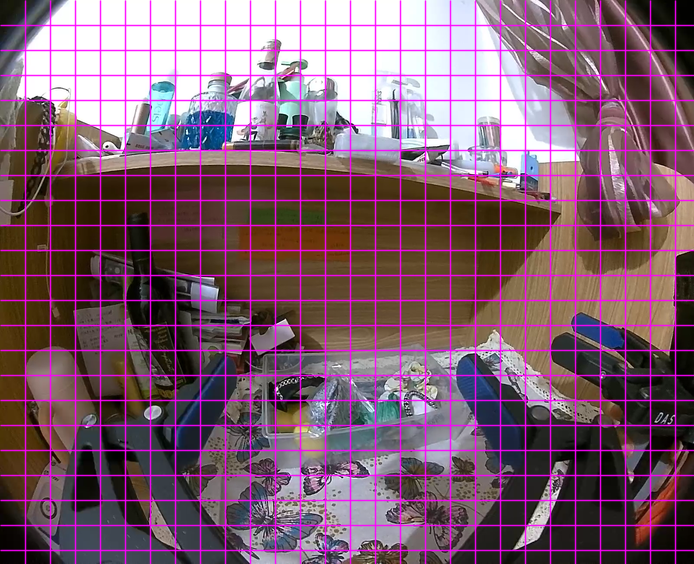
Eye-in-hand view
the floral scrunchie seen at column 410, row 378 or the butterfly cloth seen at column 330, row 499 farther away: floral scrunchie
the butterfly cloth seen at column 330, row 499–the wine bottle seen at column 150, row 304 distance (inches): 11.9
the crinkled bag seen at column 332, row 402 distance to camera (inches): 10.3
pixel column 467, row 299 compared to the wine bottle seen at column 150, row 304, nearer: wine bottle seen at column 150, row 304
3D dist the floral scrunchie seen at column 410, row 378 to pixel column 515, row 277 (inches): 11.9
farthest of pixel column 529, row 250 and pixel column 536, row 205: pixel column 529, row 250
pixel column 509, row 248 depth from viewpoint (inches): 19.1
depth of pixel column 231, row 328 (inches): 14.0
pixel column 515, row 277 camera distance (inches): 18.6
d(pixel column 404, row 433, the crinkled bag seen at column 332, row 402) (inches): 3.9
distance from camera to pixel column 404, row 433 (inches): 10.8
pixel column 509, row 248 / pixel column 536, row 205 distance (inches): 6.8
